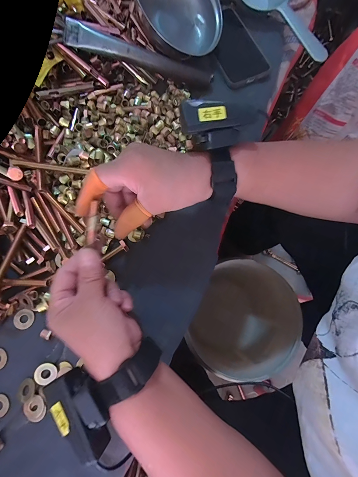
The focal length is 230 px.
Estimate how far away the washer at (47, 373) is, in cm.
28.0
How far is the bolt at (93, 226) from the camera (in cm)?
22.9
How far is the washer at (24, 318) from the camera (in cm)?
30.1
